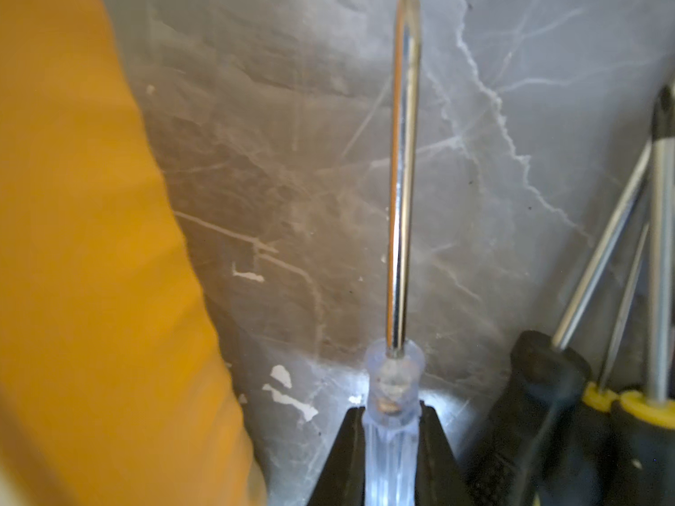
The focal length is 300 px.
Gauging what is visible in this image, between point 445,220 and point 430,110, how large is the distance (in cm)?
3.2

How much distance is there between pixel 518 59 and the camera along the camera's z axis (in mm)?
79

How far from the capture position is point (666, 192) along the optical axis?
0.219 feet

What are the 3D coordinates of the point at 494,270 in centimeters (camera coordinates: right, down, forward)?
(5.1, 0.5, 9.1)

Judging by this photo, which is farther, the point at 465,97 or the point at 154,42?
the point at 154,42

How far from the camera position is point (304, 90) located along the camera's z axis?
10.0cm

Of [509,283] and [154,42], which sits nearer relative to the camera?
[509,283]

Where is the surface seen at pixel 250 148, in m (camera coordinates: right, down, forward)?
(-0.029, -0.034, 0.109)

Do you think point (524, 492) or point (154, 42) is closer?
point (524, 492)

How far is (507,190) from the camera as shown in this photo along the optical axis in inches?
3.38

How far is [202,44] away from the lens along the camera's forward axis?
0.353ft

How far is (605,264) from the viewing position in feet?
0.262

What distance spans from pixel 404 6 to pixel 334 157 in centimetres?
4.6

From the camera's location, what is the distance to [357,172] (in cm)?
9.9

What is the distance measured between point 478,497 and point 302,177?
0.355 ft

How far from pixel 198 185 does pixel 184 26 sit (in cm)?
4.9

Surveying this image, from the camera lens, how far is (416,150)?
9.2 centimetres

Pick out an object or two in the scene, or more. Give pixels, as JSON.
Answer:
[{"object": "screwdriver", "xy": [403, 191]}, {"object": "box wall", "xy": [61, 260]}]
